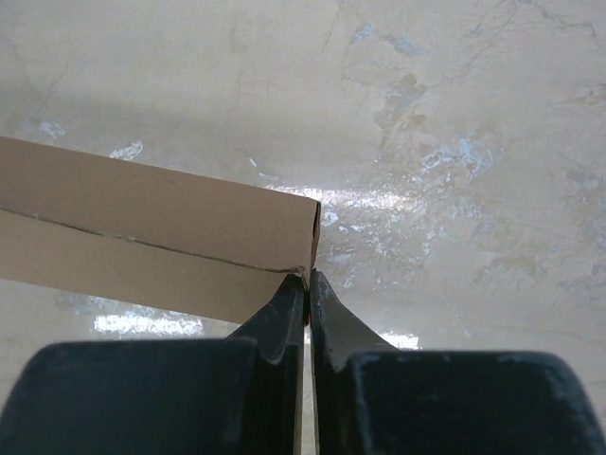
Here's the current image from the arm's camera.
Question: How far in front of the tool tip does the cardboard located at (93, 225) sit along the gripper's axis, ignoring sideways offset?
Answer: 1.2 cm

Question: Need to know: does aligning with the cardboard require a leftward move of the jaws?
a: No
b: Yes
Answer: b

